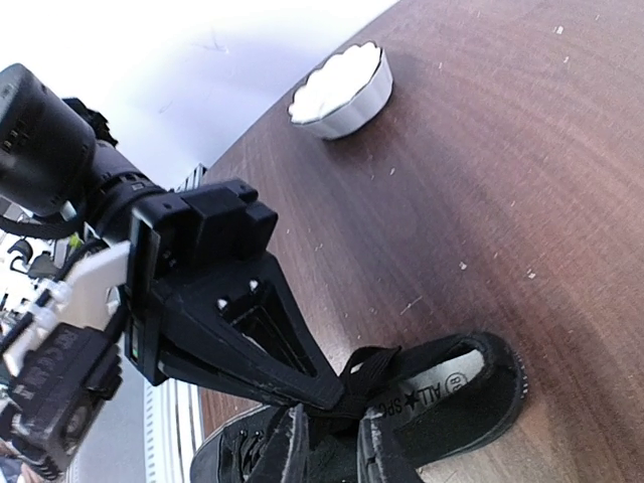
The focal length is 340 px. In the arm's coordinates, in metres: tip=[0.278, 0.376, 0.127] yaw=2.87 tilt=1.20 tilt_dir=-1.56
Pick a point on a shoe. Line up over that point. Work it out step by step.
Shoe: at (441, 413)
Spot straight below the gripper: (411, 434)
Offset right in the image ≈ 0.015 m
Offset up in the image ≈ 0.006 m
Image right, in the arm's axes = (cos(yaw), sin(yaw)) = (cos(2.87), sin(2.87)) = (-0.963, 0.268)
Image up, in the arm's axes = (-sin(yaw), cos(yaw)) = (-0.268, -0.963)
Move = offset right × image right + offset up × image up = 0.015 × (-0.963, 0.268) + 0.006 × (-0.268, -0.963) = (-0.016, -0.002) m
New position = tip + move = (0.278, 0.376) + (-0.016, -0.002) = (0.262, 0.374) m
Distance to move = √((-0.016)² + (-0.002)²) = 0.016 m
Lined up to begin with (within 0.02 m)? 0.016 < 0.02, so yes
